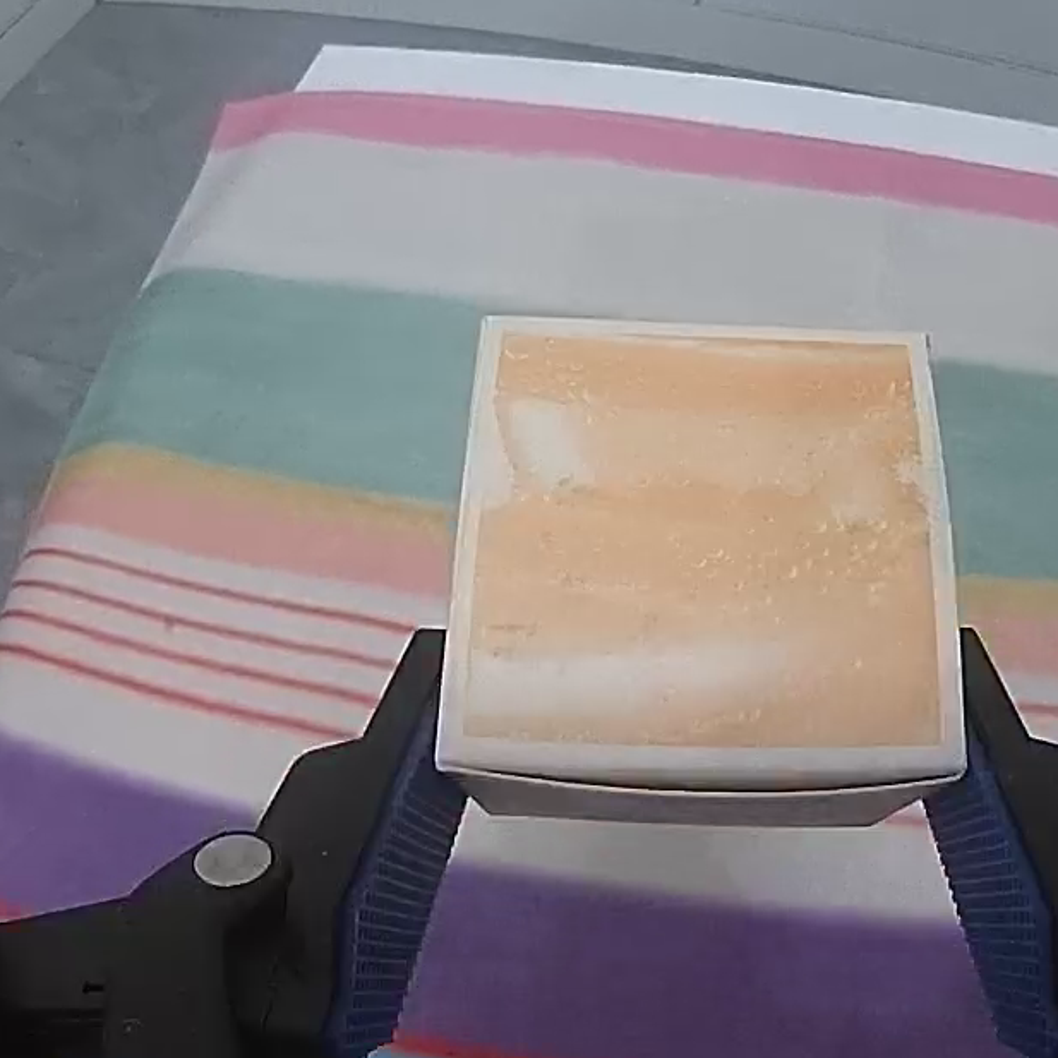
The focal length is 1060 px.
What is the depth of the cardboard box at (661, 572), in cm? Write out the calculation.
Physical span: about 4.9 cm
Edges: (455, 564), (953, 584)
Span in pixels = sqrt((953 - 455)^2 + (584 - 564)^2) = 498 px
Distance from the camera = focal length * physical span / span in pixels = 1060 * 4.9 / 498 = 10.4 cm
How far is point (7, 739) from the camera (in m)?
0.26
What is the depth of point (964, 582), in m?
0.32
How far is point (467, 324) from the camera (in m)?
0.37
